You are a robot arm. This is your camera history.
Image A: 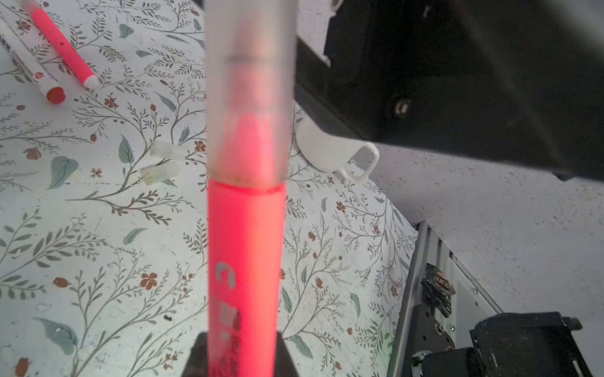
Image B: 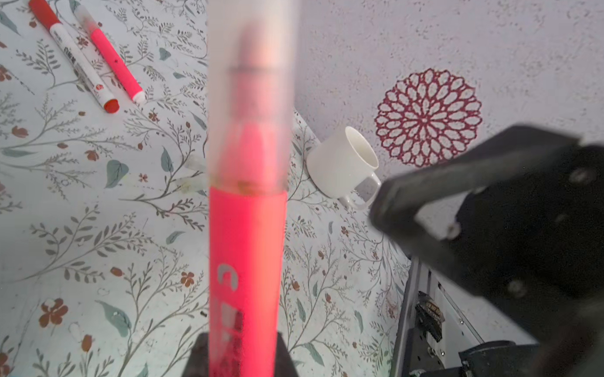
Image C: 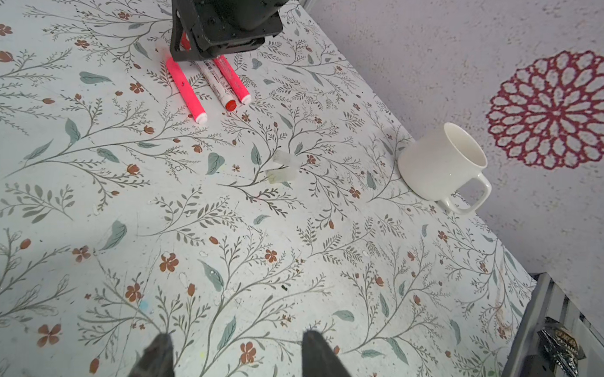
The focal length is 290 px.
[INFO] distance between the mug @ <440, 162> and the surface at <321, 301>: 0.289 m.
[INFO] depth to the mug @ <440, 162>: 0.485 m.
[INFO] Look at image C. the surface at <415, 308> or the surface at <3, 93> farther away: The surface at <415, 308>.
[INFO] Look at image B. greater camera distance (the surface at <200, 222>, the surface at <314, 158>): The surface at <314, 158>.
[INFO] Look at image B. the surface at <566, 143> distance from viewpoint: 0.124 m.
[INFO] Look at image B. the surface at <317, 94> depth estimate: 0.675 m.
